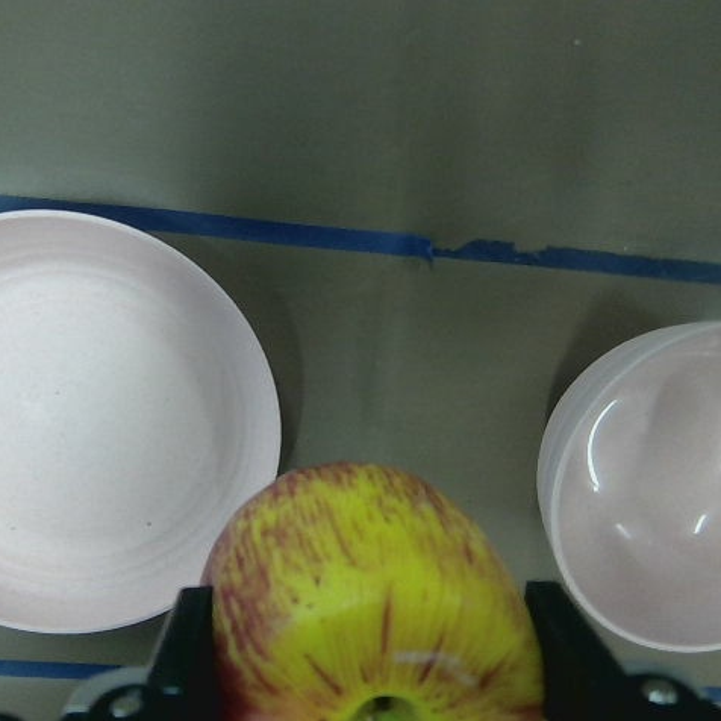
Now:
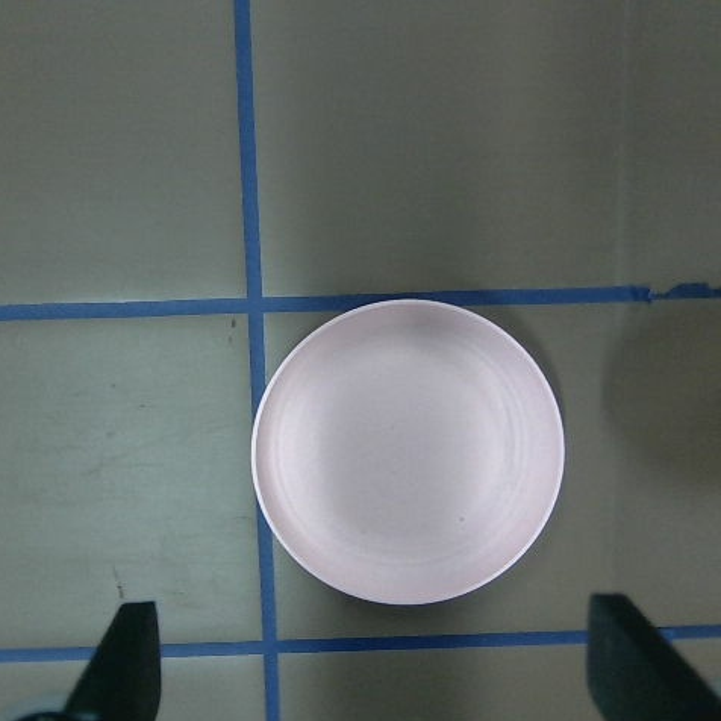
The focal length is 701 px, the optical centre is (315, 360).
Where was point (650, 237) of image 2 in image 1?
[441, 168]
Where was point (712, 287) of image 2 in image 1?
[518, 249]
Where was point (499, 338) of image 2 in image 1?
[202, 284]
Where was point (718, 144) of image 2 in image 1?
[550, 47]
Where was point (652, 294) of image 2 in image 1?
[435, 249]
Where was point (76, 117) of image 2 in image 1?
out of view
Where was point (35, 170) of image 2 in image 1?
out of view
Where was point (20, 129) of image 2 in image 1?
out of view
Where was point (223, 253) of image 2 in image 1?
out of view
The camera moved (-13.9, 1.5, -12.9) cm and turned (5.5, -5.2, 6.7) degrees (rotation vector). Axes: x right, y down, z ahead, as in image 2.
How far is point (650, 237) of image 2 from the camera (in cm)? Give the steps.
Match in image 1: (441, 168)
Lens distortion: small
With the camera's turn undone = (441, 168) rotated by (-5.5, 5.2, -6.7) degrees = (485, 219)
Shift in x = 485 - 650 = -165 px
Pixels from centre = 485 - 315 = 170 px
Depth = (focal length * move right - pixels from centre * move ahead) / shift = (701 * (-13.9) - 170 * (-12.9)) / (-165) = (-9743.9 - (-2193)) / (-165) = -7550.9 / (-165) = 45.8 cm
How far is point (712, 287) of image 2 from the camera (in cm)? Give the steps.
Match in image 1: (518, 249)
Lens distortion: small
With the camera's turn undone = (518, 249) rotated by (-5.5, 5.2, -6.7) degrees = (575, 288)
Shift in x = 575 - 712 = -137 px
Pixels from centre = 575 - 315 = 260 px
Depth = (focal length * move right - pixels from centre * move ahead) / shift = (701 * (-13.9) - 260 * (-12.9)) / (-137) = (-9743.9 - (-3354)) / (-137) = -6389.9 / (-137) = 46.6 cm
